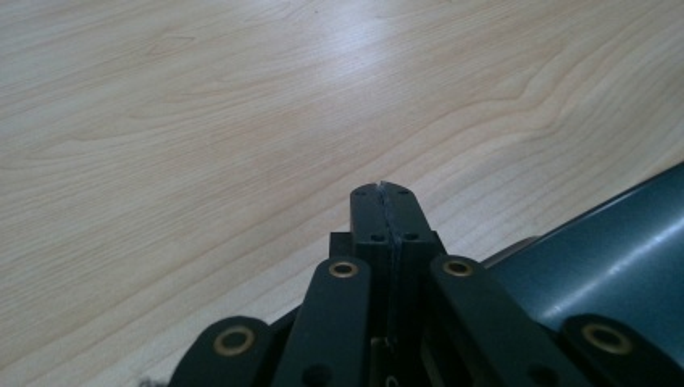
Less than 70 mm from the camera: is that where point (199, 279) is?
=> No
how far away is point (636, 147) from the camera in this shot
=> Point (636, 147) sits about 180 mm away.
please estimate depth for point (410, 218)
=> Point (410, 218) sits about 90 mm away.
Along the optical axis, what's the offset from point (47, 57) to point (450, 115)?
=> That's about -34 mm.
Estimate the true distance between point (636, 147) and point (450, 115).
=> Around 95 mm.
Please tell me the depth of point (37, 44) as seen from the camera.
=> It's roughly 236 mm from the lens.
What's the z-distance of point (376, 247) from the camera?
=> I'd say 81 mm.
